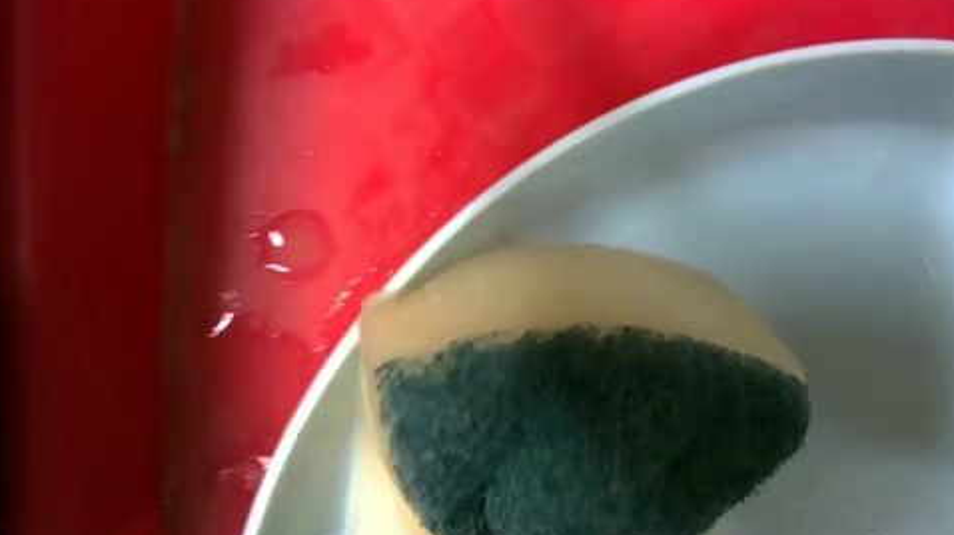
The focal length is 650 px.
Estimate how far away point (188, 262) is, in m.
0.09
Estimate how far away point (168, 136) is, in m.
0.09
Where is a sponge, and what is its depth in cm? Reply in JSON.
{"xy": [589, 404], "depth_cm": 8.4}
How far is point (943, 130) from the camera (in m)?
0.10
